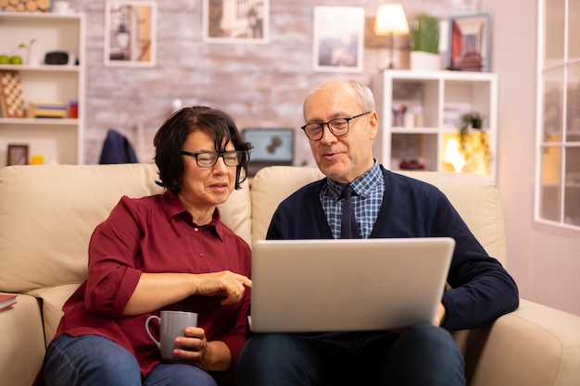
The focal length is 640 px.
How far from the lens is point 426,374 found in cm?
135

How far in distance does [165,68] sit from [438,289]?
12.3 feet

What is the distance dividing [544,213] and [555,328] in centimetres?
238

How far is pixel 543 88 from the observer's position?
12.3ft

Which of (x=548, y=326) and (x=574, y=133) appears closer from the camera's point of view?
(x=548, y=326)

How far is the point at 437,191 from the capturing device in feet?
6.10

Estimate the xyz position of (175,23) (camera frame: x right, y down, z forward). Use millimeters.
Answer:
(-840, -1245, 4703)

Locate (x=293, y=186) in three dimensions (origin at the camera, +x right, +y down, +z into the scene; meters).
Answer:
(0.01, -0.02, 2.08)

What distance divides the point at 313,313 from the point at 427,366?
265mm

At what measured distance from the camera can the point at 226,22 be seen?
474 cm

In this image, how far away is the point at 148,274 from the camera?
1.61 m

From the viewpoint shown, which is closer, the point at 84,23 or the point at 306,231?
the point at 306,231

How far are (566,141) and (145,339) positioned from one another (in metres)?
2.65

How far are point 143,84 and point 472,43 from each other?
7.98 feet

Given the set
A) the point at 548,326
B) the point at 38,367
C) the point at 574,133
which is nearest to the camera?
the point at 548,326

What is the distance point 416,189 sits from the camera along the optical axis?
185cm

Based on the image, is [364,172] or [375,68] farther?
[375,68]

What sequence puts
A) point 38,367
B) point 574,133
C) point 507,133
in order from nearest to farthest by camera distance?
1. point 38,367
2. point 574,133
3. point 507,133

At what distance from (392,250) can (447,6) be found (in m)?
4.07

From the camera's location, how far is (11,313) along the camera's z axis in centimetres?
169

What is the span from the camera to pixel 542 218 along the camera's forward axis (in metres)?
3.70

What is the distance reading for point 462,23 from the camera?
4.72m

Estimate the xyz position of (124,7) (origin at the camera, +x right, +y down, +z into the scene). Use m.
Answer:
(-1.21, -1.35, 4.68)
